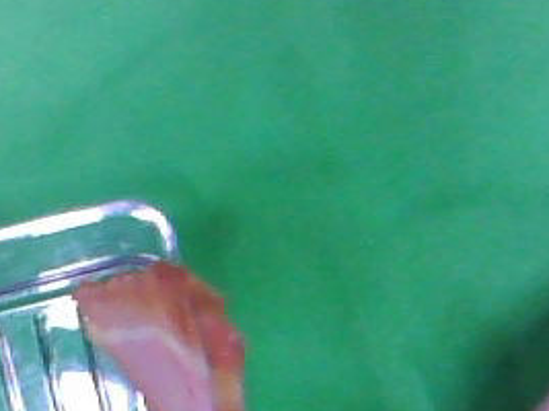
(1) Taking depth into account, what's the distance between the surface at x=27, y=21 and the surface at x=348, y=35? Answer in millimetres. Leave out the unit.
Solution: 79
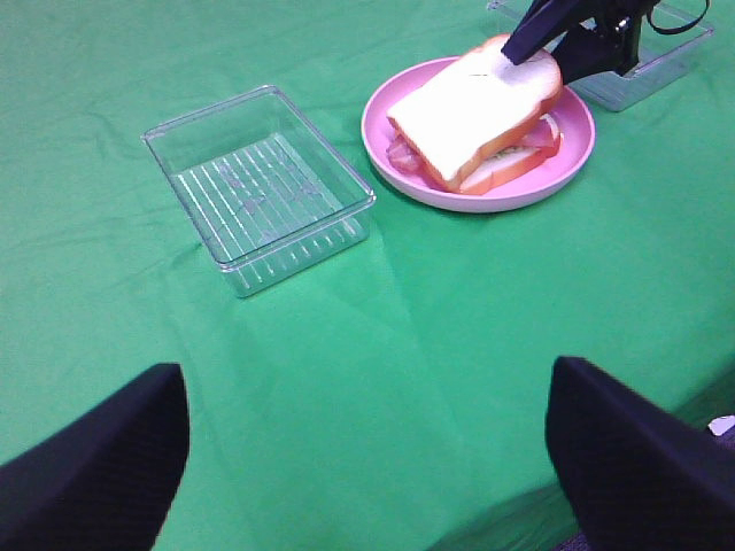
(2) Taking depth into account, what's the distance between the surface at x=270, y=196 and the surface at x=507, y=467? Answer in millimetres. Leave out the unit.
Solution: 301
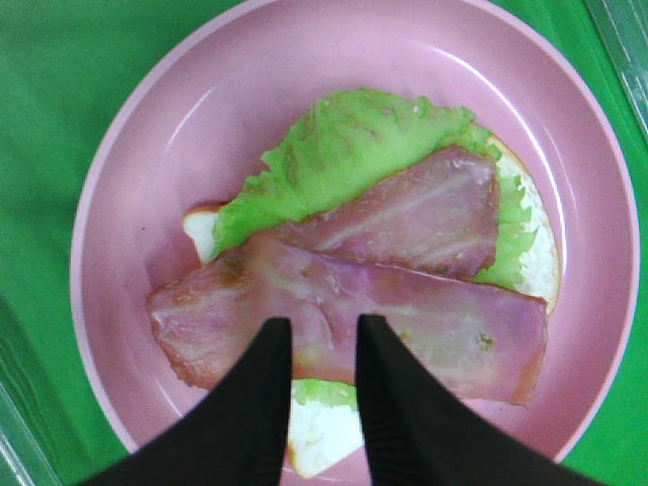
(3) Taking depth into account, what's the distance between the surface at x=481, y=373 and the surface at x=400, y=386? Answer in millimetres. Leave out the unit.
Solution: 106
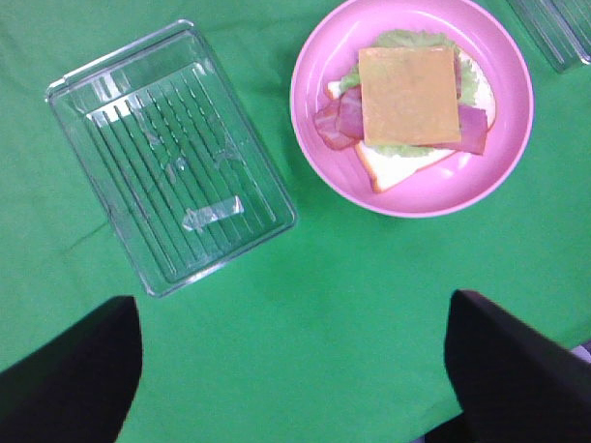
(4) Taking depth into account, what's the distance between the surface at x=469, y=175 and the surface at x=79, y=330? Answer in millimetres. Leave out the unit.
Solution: 392
